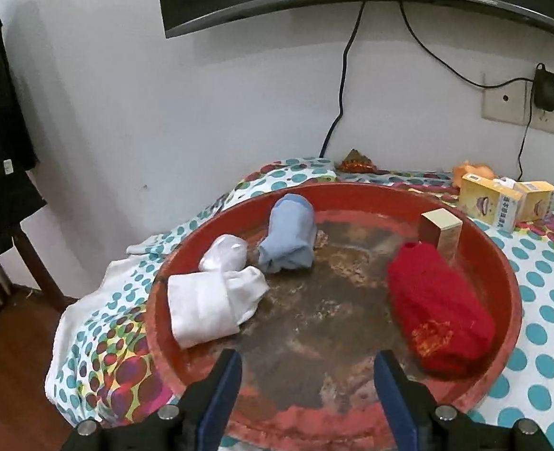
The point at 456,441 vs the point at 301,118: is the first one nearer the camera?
Yes.
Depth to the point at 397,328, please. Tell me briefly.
That's 0.21m.
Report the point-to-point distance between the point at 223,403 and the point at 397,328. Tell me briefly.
~0.17m
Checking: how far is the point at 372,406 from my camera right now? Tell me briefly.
Approximately 0.16m.
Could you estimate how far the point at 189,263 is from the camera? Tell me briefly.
Looks like 0.30m.
